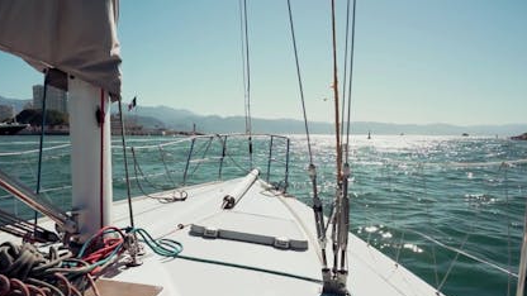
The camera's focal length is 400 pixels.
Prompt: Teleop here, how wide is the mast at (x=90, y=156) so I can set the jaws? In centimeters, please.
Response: 15.2cm

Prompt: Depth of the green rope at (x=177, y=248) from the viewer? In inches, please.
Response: 74.2in

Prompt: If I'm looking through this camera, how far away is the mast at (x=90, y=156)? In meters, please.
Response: 1.599m

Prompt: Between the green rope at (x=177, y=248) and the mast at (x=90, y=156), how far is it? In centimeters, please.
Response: 59.0cm

